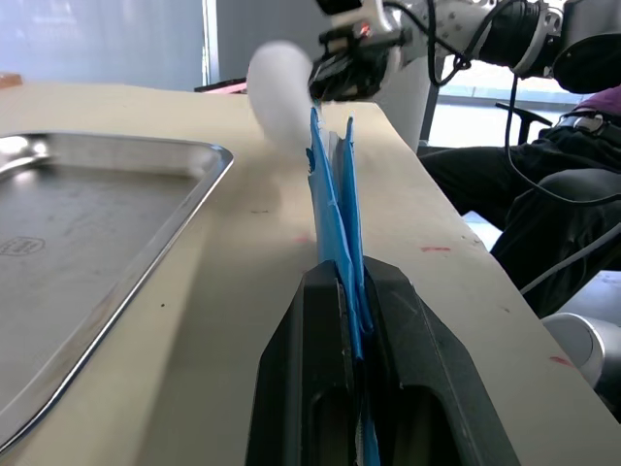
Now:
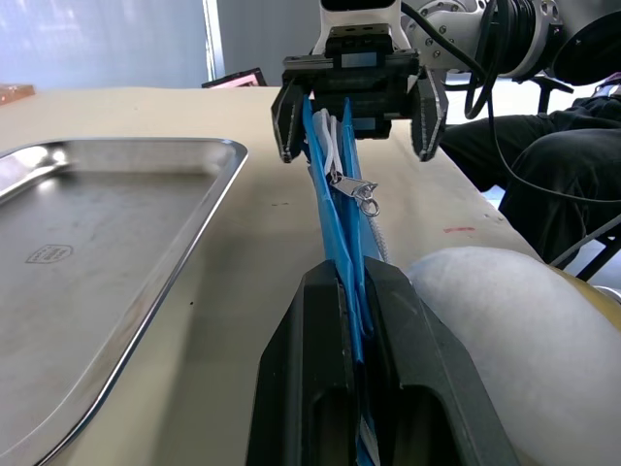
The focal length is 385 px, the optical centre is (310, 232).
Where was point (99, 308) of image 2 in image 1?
[66, 304]
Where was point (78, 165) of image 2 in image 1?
[58, 158]
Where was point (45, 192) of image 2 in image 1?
[21, 183]
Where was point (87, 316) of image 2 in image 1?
[53, 312]
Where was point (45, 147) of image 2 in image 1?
[26, 137]
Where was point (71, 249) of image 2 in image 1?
[43, 243]
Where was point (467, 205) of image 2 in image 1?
[444, 225]
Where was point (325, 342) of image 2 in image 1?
on the gripper
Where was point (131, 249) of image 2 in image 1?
[105, 246]
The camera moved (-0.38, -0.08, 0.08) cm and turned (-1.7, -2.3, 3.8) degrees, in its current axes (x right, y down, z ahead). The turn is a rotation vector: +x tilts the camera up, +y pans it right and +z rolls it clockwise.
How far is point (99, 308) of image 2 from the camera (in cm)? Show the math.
In image 1: (66, 304)
Lens distortion: small
Corrected for the turn = (66, 304) rotated by (1.7, 2.3, -3.8) degrees = (93, 306)
Shift in x = 93 − 99 = -6 px, too small to triangulate
Estimated depth ≈ 19.0 cm
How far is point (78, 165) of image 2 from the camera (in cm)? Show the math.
In image 1: (58, 158)
Lens distortion: small
Corrected for the turn = (58, 158) rotated by (1.7, 2.3, -3.8) degrees = (74, 164)
Shift in x = 74 − 78 = -4 px, too small to triangulate
Estimated depth ≈ 34.4 cm
